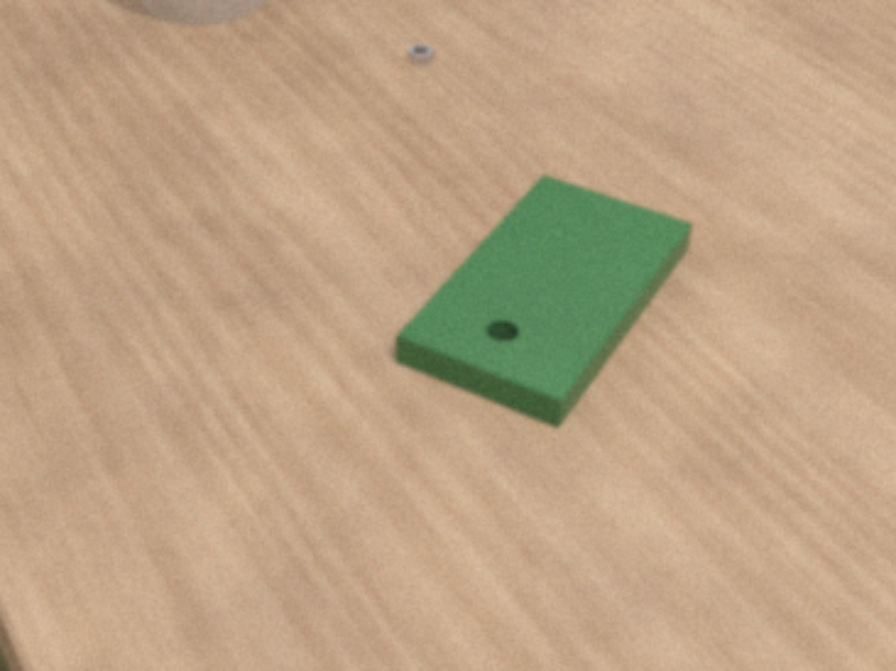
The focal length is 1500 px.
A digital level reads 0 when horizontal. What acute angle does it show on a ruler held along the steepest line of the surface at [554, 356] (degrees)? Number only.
0

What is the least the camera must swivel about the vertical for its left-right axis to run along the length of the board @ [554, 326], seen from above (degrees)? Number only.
61

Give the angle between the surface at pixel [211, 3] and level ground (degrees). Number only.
71

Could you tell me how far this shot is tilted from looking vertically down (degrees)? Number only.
50

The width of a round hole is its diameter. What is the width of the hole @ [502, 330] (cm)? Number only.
1.0

